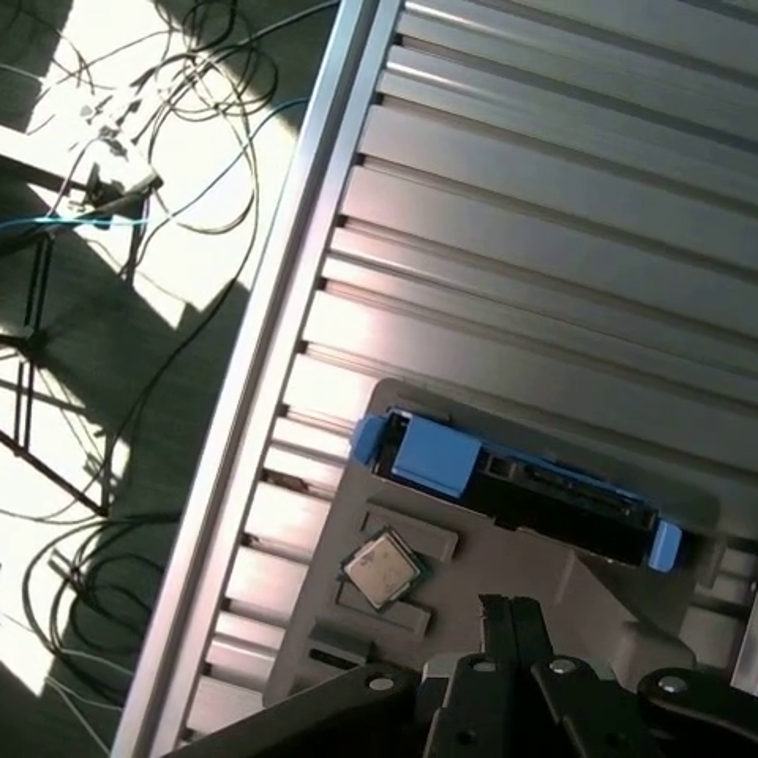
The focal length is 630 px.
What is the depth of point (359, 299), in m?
0.380
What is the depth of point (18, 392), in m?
1.157
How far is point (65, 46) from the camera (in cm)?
120.1
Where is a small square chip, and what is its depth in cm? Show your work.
Pixel: (386, 569)
Edge pixels: (362, 545), (405, 593)
Size in pixels = sqrt((405 - 362)^2 + (593 - 545)^2) = 64 px
Real size: about 3.7 cm
Depth = focal length * real size / size in pixels = 630 * 3.7 / 64 = 36.4 cm
